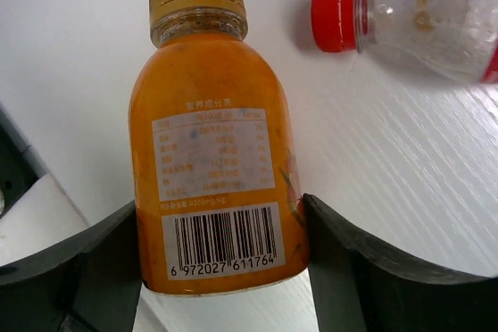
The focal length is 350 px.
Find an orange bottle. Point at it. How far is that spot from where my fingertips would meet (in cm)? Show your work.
Where the fingertips would meet: at (227, 203), depth ≈ 14.9 cm
Orange bottle: at (221, 222), depth ≈ 10.0 cm
Ahead = object depth − fingertip depth = 10.0 − 14.9 = -4.9 cm
Right of the fingertips ≈ 0.0 cm
Down from the fingertips ≈ -0.1 cm
Distance = √(ahead² + right² + down²) = √((-4.9)² + 0.0² + (-0.1)²) = 4.9 cm
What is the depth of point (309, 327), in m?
0.19
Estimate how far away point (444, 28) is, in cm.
11.4
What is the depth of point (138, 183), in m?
0.11
